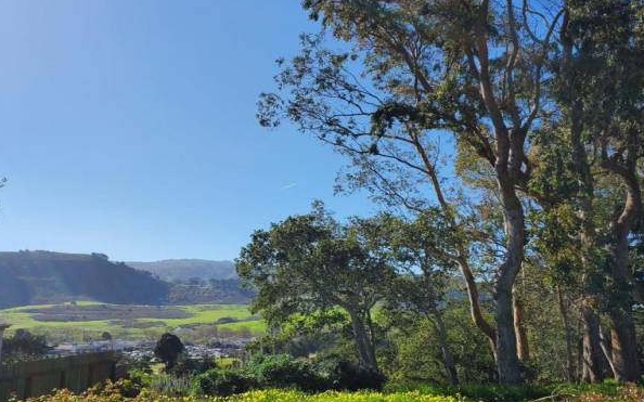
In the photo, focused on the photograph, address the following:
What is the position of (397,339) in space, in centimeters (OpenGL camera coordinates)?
(559, -1028, -4016)

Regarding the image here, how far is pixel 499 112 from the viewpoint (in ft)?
64.8

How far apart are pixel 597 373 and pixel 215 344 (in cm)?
6557

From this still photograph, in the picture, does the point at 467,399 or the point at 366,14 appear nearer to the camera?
the point at 467,399

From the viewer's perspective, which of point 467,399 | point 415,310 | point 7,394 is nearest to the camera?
point 7,394

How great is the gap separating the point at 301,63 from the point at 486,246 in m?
11.2

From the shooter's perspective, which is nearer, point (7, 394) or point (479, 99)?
point (7, 394)

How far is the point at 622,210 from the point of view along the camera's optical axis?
20937 mm

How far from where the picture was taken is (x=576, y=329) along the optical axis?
31.0m

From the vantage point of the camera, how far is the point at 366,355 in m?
31.8

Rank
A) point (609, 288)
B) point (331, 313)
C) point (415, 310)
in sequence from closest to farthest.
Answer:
point (609, 288), point (415, 310), point (331, 313)

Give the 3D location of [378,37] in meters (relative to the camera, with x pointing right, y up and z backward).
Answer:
(2.30, 6.61, -21.86)

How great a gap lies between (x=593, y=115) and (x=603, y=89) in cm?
99

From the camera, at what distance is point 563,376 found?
33.3 m

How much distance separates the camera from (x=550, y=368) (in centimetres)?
3463

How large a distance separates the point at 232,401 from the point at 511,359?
31.2ft

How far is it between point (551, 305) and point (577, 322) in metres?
3.02

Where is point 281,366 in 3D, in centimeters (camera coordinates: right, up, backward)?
(-134, -550, -1799)

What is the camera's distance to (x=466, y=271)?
22.6m

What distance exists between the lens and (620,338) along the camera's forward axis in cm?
2037

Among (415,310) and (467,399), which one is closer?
(467,399)

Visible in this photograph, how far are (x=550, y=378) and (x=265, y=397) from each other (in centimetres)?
1928

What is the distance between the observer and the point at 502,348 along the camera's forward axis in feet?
60.0
